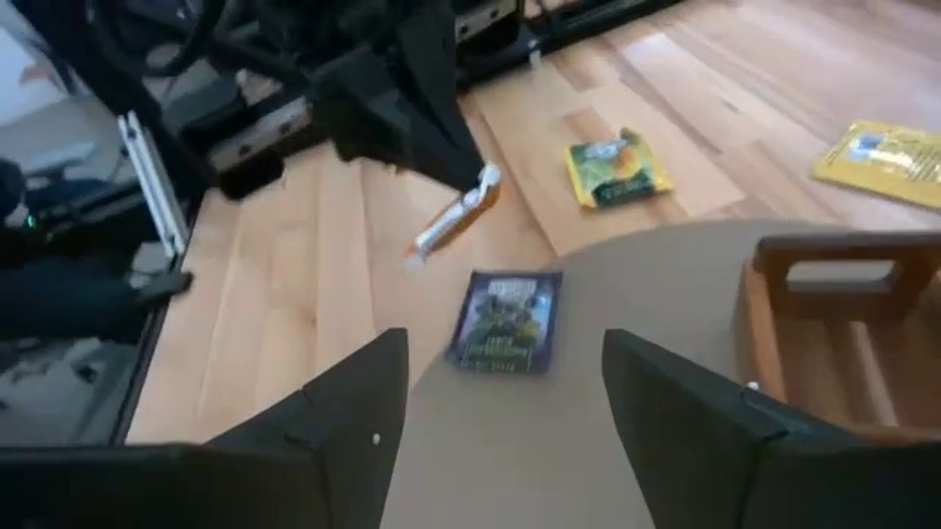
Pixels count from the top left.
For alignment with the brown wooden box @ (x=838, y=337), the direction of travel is right.
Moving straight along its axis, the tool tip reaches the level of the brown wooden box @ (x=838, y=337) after 11.1 cm.
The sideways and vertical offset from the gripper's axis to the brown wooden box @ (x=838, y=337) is 17.2 cm to the right and 5.9 cm down.
